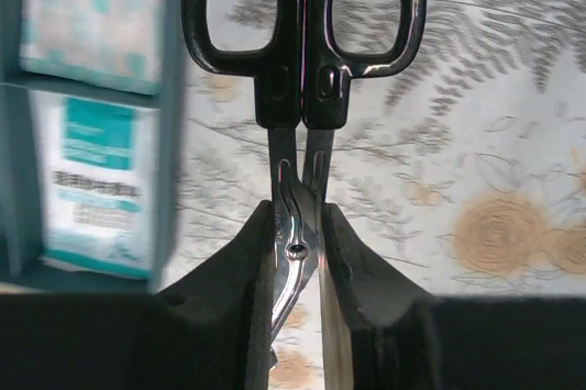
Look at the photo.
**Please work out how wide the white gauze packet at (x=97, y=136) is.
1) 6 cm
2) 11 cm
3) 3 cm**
1) 6 cm

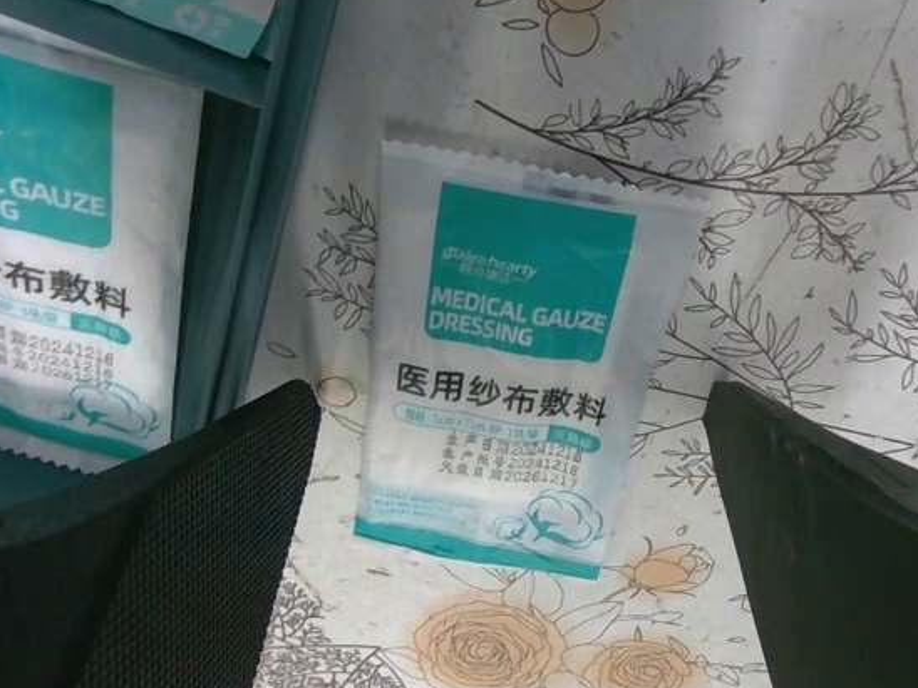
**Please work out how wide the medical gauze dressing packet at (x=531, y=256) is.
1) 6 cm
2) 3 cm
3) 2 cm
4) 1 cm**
1) 6 cm

